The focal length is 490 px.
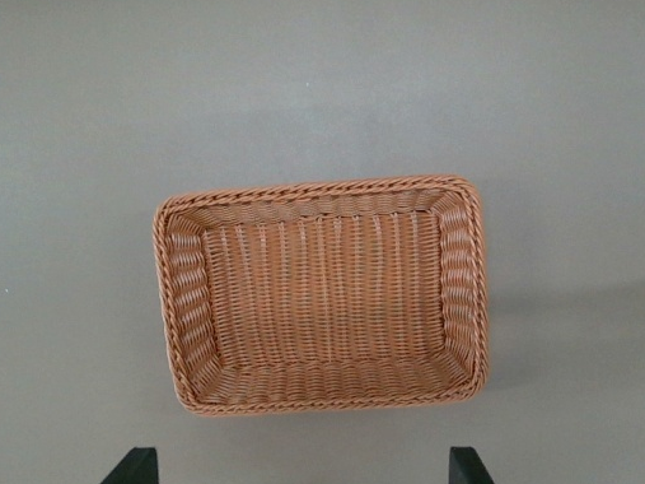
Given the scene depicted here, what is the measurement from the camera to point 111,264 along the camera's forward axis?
58.7 centimetres

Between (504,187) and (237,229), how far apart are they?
0.31m

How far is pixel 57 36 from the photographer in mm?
568

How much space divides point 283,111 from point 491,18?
0.815 ft

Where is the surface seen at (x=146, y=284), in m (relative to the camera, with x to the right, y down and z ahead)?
(-0.207, 0.051, 0.586)

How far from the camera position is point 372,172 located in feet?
1.85

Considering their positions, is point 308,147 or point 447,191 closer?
point 447,191

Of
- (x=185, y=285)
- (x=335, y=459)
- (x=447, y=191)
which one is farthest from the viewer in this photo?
(x=335, y=459)

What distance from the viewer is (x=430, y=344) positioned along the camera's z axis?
57.7cm

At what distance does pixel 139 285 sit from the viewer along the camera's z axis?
587mm

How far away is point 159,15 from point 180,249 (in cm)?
25.8

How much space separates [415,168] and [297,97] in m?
0.15

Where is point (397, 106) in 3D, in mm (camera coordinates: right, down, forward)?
(84, -150, 556)

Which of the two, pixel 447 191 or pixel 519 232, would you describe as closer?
pixel 447 191

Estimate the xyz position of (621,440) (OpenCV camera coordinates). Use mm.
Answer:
(361, 239, 568)

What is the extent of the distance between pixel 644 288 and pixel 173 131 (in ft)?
1.87

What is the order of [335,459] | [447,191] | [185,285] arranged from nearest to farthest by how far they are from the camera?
[447,191] → [185,285] → [335,459]

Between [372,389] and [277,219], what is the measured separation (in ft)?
0.71

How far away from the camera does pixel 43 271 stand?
0.59 m

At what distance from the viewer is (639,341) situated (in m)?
0.56

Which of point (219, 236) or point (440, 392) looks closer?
point (440, 392)

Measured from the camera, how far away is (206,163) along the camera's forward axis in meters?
0.57

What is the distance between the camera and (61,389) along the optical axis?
60.0 centimetres
